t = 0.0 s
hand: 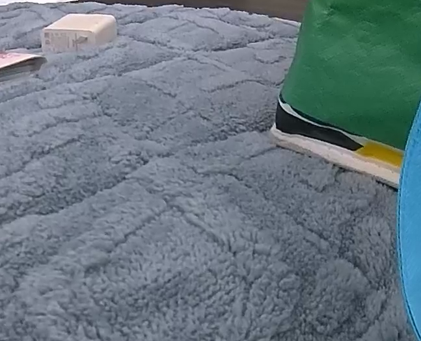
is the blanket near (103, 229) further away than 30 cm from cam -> no
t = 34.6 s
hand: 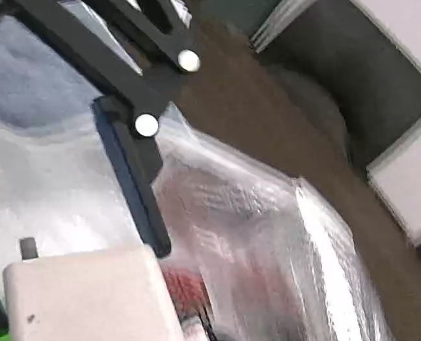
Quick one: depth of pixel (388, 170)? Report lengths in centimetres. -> 274.0
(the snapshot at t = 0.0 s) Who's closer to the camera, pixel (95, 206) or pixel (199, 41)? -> pixel (95, 206)
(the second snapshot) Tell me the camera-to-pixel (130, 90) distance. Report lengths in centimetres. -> 17.5
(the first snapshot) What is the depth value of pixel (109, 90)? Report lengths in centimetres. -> 29.9
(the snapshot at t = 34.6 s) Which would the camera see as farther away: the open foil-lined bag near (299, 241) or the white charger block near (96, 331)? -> open foil-lined bag
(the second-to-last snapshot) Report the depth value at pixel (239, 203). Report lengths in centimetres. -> 19.3
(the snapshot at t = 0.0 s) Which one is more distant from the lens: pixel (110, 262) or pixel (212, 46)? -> pixel (212, 46)
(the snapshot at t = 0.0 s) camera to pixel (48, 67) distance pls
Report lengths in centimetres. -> 33.5
